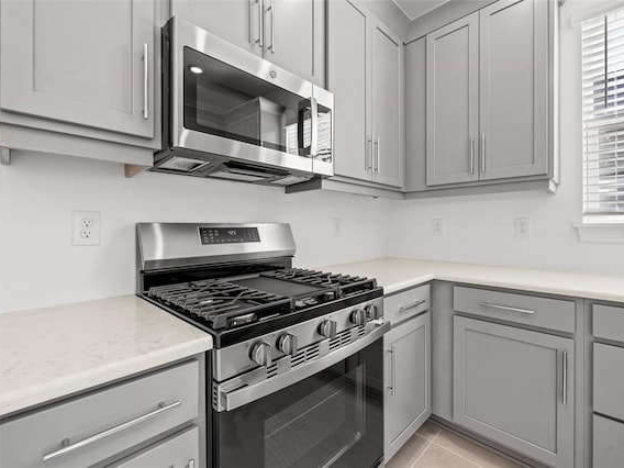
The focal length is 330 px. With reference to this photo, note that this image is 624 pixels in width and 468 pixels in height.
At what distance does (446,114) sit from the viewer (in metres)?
2.15

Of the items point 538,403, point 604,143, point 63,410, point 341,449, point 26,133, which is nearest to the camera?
point 63,410

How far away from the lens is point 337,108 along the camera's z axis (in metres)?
1.77

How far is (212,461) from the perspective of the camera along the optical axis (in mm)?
844

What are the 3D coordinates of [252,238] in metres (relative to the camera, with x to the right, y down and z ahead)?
(-0.31, 0.02, 1.66)

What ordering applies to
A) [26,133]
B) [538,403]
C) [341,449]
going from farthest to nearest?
[538,403] → [341,449] → [26,133]

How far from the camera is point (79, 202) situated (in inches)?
47.3

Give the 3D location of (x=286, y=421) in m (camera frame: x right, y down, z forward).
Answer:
(-0.08, 0.59, 1.03)

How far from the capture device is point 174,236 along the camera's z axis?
138 cm

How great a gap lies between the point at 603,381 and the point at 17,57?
7.54 ft

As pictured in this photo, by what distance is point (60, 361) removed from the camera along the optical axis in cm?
70

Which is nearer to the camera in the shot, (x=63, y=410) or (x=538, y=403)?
(x=63, y=410)

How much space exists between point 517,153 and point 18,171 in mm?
2319

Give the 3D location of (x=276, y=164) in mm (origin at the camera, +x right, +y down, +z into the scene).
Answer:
(-151, -294, 1372)

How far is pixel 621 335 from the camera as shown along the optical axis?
4.30 feet

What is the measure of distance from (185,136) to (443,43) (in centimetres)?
191

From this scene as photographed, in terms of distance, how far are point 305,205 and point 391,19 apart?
140 centimetres

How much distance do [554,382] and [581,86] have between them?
1.67 m

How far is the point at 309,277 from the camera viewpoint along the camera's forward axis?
154cm

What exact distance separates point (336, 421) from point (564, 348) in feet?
3.52

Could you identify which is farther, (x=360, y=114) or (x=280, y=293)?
(x=360, y=114)

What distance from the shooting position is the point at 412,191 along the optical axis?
2337 mm
